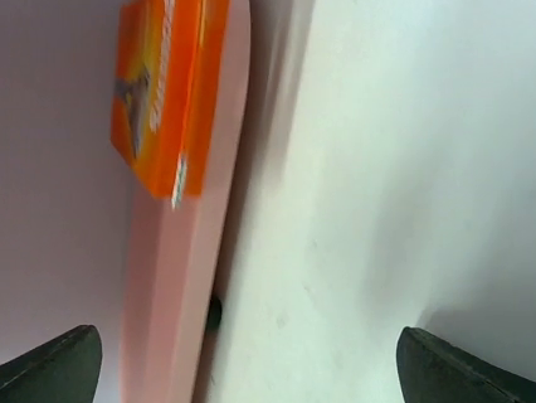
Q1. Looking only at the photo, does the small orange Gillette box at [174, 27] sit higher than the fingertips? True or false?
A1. true

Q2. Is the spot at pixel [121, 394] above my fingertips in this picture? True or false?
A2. false

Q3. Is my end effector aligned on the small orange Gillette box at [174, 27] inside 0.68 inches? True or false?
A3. false

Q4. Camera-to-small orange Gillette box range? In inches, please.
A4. 8.8 inches

